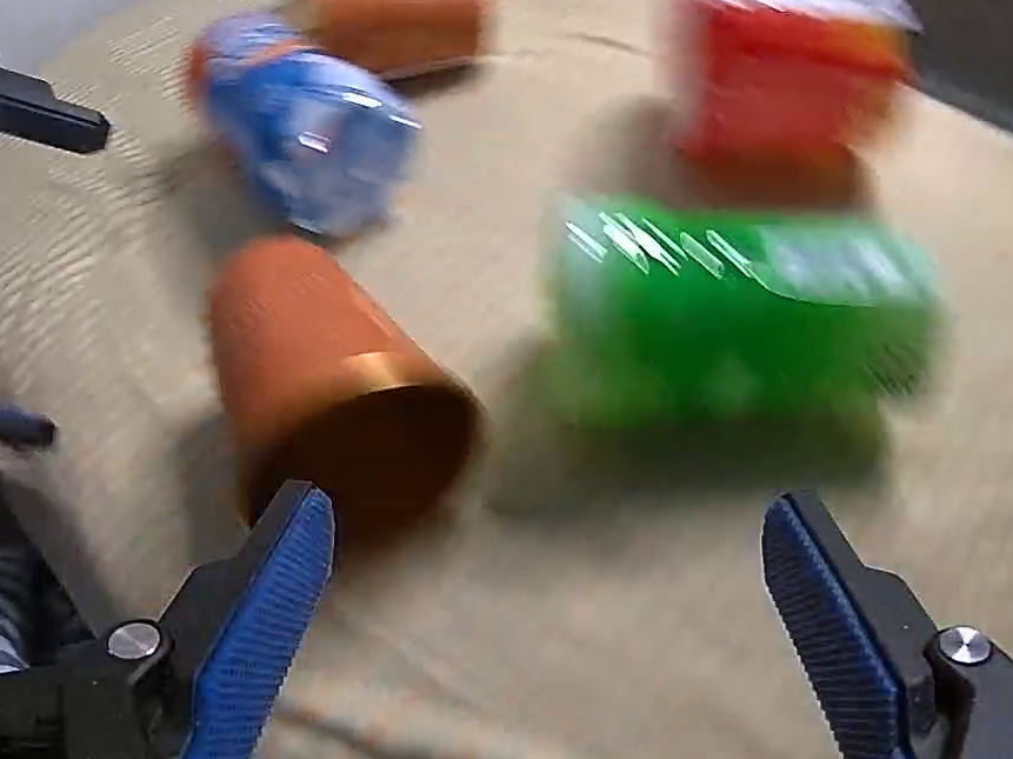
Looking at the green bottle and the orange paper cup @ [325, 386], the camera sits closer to the orange paper cup.
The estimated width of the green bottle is 5.9 centimeters.
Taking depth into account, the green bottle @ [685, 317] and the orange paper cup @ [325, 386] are 9.4 centimeters apart.
